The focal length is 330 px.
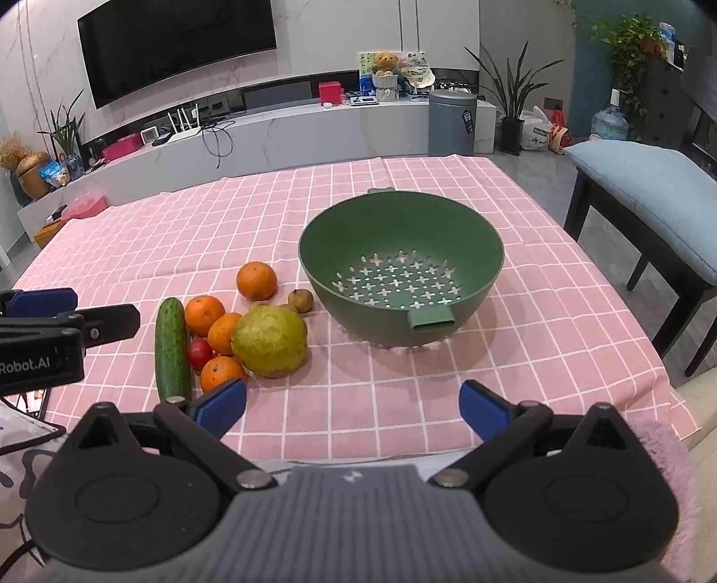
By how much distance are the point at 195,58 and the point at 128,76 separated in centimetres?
45.3

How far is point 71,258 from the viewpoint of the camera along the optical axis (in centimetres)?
53.4

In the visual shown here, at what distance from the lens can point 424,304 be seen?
359 millimetres

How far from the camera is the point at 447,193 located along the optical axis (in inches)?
21.25

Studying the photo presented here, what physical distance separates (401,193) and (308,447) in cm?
29.0

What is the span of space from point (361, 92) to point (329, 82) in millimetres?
202

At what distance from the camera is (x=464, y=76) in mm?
1639

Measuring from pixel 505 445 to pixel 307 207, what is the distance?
52.1cm

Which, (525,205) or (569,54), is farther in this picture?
(569,54)

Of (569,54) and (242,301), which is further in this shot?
(569,54)

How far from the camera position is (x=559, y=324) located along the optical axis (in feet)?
1.042

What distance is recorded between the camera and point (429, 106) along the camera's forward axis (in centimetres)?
146.2

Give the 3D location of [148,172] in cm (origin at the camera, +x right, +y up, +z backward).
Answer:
(-122.7, 77.5, -161.0)

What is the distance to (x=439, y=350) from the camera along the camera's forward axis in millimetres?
313

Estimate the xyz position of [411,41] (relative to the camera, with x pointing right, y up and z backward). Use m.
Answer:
(0.326, 1.510, -1.477)

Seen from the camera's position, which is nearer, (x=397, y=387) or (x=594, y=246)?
(x=397, y=387)

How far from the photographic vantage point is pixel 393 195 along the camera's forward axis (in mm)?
378

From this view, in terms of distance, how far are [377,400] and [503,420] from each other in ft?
0.638

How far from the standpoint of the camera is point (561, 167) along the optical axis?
1.655 m

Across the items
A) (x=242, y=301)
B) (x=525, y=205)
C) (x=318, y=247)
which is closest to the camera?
(x=318, y=247)

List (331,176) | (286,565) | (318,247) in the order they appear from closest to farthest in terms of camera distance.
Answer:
1. (286,565)
2. (318,247)
3. (331,176)

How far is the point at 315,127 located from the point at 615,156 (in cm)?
149.9

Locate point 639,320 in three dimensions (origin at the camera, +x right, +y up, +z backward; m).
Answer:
(0.900, -0.054, -0.777)
